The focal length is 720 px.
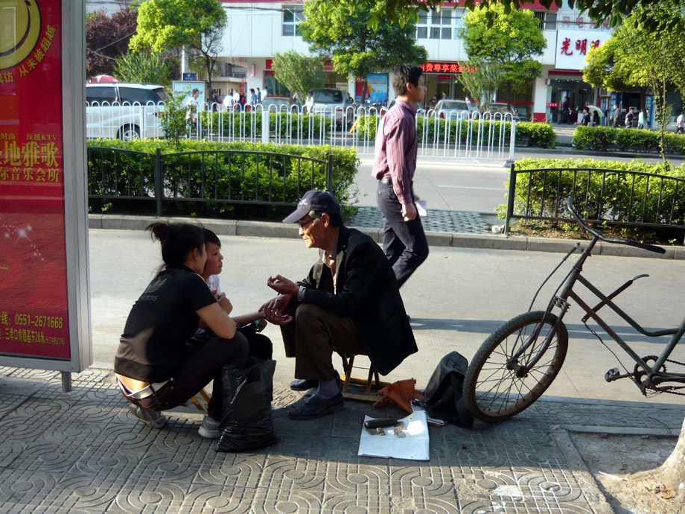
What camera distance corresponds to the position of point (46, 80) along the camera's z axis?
3.81m

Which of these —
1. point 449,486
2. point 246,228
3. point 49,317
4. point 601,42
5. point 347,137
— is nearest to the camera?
point 449,486

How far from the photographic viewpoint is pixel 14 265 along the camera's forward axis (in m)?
4.05

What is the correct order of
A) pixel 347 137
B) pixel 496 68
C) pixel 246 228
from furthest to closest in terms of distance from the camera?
pixel 496 68, pixel 347 137, pixel 246 228

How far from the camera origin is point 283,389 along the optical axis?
4.47m

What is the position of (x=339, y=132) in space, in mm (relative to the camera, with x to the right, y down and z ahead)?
(-89, -3262, 19047)

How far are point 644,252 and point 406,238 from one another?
14.0 ft

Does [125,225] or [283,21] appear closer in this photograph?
[125,225]

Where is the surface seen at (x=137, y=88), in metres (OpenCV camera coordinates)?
(-5.85, -4.81, 20.60)

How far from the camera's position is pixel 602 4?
17.5 ft

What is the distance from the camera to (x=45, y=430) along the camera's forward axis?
374 cm

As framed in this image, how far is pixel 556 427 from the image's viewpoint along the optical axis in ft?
13.2

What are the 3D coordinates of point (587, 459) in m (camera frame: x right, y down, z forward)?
(1.24, 1.03, 3.67)

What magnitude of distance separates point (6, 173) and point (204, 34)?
36418 millimetres

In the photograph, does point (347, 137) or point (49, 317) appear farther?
point (347, 137)

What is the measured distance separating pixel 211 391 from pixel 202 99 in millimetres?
35052

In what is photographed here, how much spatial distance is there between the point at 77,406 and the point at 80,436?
0.40 meters

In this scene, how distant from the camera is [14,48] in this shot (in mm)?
3829

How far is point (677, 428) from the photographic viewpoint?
4.07 metres

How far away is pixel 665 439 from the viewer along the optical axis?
3.92 meters

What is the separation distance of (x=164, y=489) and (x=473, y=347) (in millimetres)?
2855

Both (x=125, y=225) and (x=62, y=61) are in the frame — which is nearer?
(x=62, y=61)

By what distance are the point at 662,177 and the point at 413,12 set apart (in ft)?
14.7
